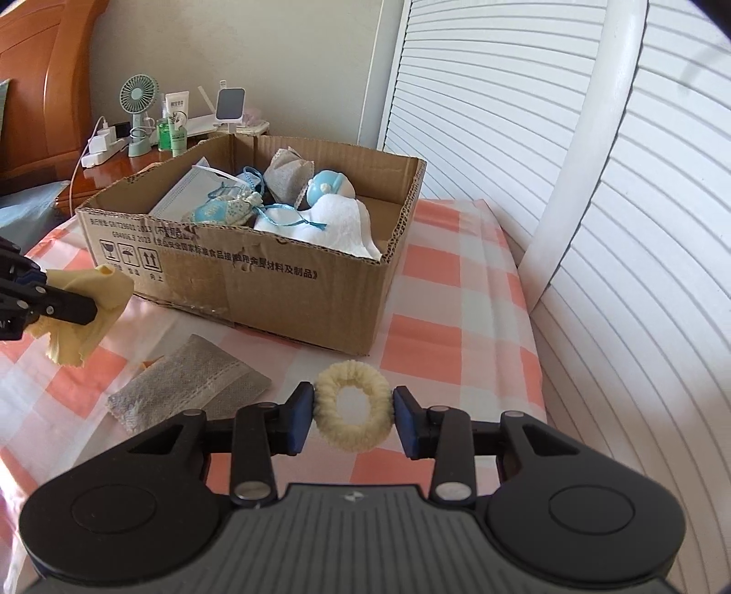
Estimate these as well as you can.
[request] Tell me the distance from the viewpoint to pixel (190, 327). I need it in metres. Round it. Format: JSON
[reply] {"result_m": 0.23}
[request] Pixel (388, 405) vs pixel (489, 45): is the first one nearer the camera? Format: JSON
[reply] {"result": true}
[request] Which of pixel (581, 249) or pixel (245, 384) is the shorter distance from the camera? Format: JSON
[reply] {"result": "pixel (245, 384)"}
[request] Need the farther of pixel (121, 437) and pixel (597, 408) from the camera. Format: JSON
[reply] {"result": "pixel (597, 408)"}
